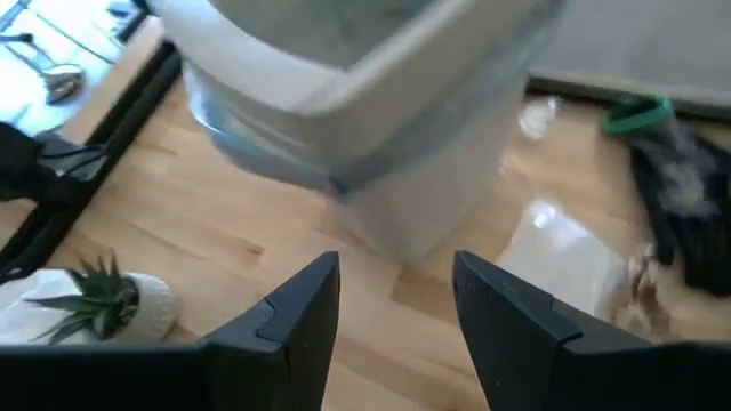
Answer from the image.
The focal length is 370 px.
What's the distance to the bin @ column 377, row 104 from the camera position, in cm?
16.2
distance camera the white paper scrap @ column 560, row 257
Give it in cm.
39.8
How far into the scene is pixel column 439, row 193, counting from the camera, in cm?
31.4
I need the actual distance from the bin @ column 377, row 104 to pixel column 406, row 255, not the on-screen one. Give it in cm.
26.2
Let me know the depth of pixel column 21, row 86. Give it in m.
2.104
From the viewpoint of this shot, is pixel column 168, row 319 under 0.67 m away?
yes
